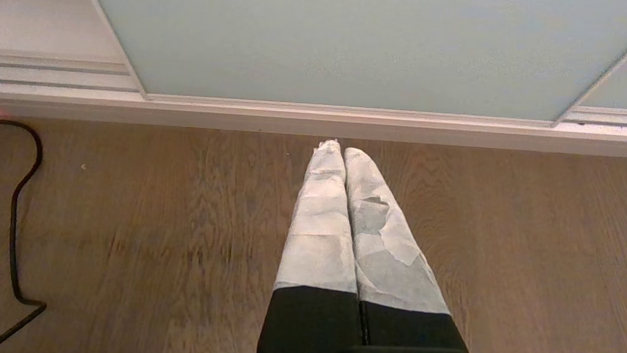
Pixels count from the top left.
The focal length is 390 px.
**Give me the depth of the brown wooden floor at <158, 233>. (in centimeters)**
roughly 72.6 centimeters

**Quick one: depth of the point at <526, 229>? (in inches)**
roughly 31.4 inches

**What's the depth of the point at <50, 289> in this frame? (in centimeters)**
roughly 66.9 centimeters

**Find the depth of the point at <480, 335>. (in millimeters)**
roughly 703 millimeters

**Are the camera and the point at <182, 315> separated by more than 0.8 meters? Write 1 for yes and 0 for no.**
0

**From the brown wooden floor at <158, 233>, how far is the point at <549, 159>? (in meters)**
roughly 0.838 meters

